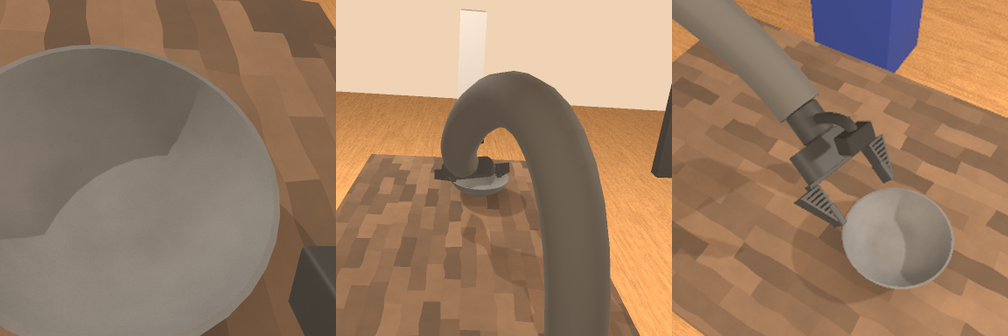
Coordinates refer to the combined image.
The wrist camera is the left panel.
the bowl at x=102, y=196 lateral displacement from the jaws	16 millimetres left
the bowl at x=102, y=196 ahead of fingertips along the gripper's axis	75 millimetres
